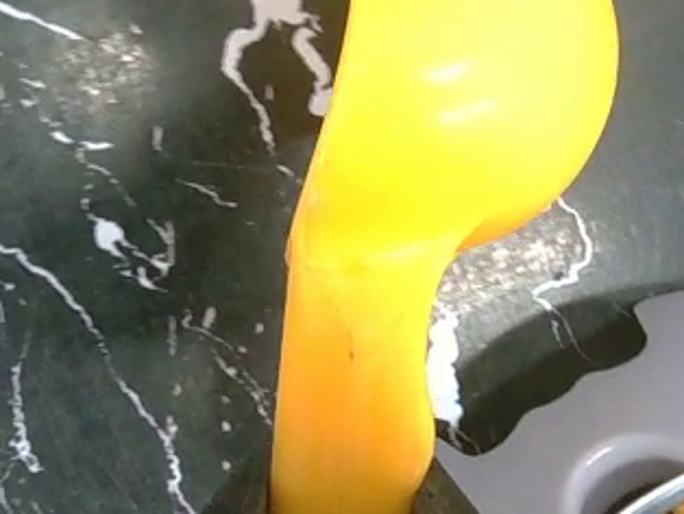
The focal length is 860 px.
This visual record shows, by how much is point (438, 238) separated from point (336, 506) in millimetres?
42

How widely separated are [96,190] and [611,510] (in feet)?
0.42

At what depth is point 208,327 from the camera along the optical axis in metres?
0.20

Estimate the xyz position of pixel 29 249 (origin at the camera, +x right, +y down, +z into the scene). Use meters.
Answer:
(-0.068, -0.001, 0.187)

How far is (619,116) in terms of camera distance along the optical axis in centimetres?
20.1

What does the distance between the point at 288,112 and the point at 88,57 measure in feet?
0.14

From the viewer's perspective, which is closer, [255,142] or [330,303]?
[330,303]

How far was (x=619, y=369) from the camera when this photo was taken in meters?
0.19

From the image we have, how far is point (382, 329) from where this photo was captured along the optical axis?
0.12m

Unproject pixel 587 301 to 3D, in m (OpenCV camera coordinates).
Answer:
(0.061, 0.011, 0.211)

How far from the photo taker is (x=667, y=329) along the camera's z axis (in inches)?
7.88

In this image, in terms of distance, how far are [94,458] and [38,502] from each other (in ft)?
0.06

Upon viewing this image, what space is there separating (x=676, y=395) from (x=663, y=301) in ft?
0.12

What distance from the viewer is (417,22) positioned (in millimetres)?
129

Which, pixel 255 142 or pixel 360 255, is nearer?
pixel 360 255

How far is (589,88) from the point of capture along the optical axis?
5.25 inches

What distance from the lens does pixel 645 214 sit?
20.8 centimetres

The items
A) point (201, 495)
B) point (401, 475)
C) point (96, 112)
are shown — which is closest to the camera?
point (401, 475)

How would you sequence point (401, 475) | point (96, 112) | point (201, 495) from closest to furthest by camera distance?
point (401, 475) < point (96, 112) < point (201, 495)

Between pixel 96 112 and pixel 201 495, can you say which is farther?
pixel 201 495

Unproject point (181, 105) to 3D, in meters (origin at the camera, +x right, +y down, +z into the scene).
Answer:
(-0.034, -0.031, 0.185)

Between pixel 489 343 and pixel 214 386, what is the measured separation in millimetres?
68

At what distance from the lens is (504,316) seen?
20.9 cm
